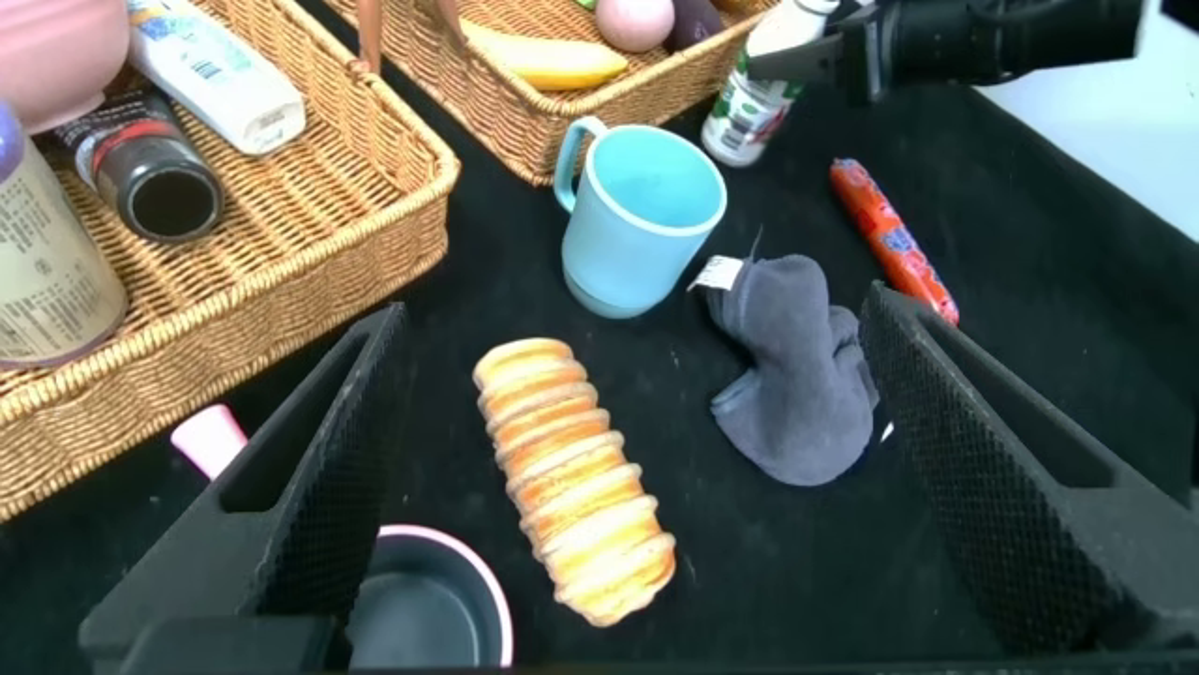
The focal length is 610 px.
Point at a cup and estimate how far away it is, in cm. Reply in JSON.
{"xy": [643, 237], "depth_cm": 31.2}
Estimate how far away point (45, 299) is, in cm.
24.7
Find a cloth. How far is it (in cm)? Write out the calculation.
Location: (793, 411)
Edges: (786, 258), (800, 484)
Size in pixels = √((800 - 786)² + (484 - 258)²) = 226 px
Physical size ≈ 13.8 cm
Depth = focal length · physical size / size in pixels = 610 · 13.8 / 226 = 37.2 cm
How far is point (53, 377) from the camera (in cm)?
22.1
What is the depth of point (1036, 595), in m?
0.07
